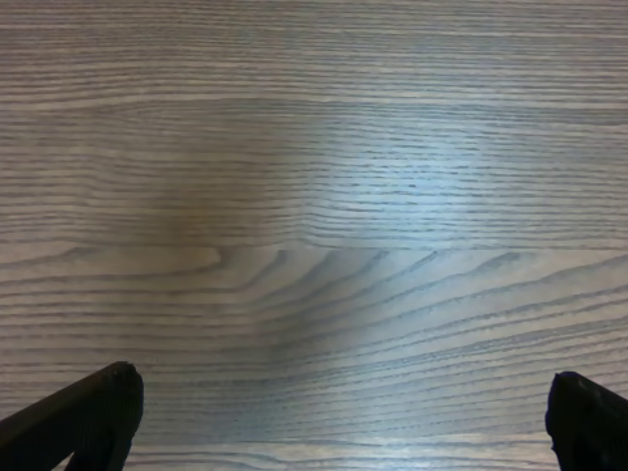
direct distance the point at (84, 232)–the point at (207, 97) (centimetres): 10.8
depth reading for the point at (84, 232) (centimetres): 26.2
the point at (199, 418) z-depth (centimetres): 26.7
